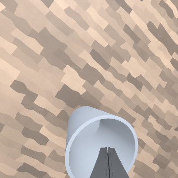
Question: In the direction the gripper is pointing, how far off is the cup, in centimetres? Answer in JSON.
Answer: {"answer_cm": 4.5}

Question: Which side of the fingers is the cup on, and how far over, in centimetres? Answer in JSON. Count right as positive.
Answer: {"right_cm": -1.1}

